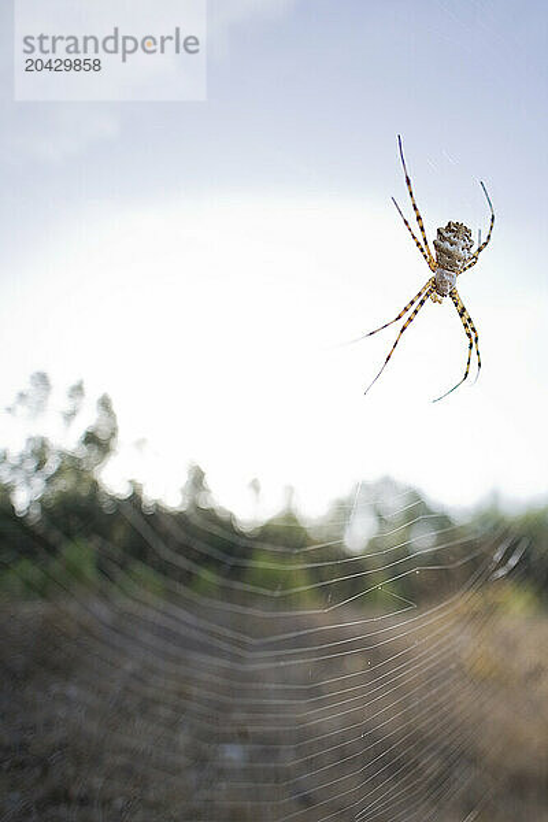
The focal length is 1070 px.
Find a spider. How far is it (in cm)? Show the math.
Pixel: (441, 273)
Endpoints: (400, 139), (436, 402)
Apparent size = √((436 − 400)² + (402 − 139)²) = 265 px
True size ≈ 6.8 cm
Depth = focal length × true size / apparent size = 1070 × 6.8 / 265 = 27.5 cm
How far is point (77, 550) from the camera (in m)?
0.17
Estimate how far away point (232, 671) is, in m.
0.19
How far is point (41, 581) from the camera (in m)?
0.17
